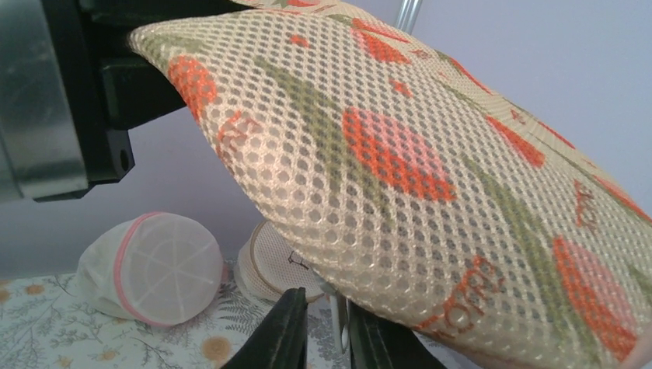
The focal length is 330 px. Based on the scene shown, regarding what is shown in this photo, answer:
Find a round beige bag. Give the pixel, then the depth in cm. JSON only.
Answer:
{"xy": [269, 266], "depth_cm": 52.8}

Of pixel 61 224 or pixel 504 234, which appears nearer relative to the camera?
pixel 504 234

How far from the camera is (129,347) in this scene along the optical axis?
43.4 centimetres

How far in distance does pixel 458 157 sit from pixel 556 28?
538mm

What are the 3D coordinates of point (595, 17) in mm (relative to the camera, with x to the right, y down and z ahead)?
(362, -224, 443)

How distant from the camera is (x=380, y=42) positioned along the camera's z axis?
0.107 m

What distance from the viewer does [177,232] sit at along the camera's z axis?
1.591 feet

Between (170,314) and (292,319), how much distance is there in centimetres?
47.0

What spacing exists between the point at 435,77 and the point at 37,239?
0.663 metres

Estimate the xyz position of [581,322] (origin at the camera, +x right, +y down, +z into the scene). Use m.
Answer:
(0.055, 0.030, 0.071)

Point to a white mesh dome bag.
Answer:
(156,266)

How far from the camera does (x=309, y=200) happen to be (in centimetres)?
6.5

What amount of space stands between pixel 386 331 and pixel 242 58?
71mm

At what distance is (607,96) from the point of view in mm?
435

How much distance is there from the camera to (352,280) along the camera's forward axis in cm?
6.2

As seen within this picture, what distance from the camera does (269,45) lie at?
0.290 feet

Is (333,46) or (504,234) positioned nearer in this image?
(504,234)

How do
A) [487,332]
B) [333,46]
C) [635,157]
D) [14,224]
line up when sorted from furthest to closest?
[14,224]
[635,157]
[333,46]
[487,332]

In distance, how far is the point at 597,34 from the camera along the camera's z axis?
440 millimetres
